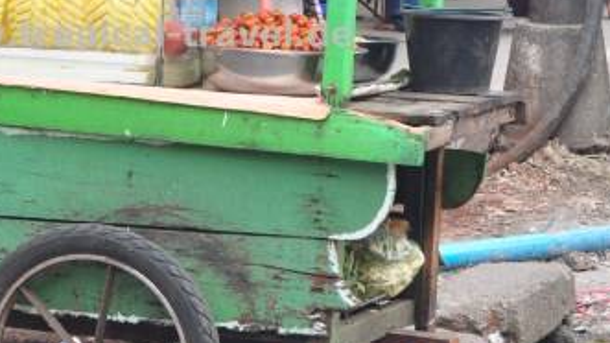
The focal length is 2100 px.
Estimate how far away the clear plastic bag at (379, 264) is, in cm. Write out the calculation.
Edges: (350, 291), (417, 243)
Physical size ~ 19.9 cm
Size in pixels = sqrt((417 - 350)**2 + (291 - 243)**2) = 82 px
Depth = focal length * physical size / size in pixels = 2100 * 19.9 / 82 = 509.6 cm
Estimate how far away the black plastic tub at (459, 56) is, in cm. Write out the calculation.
Edges: (405, 34), (503, 34)
Physical size ~ 24.7 cm
Size in pixels = 503 - 405 = 98 px
Depth = focal length * physical size / size in pixels = 2100 * 24.7 / 98 = 529.3 cm
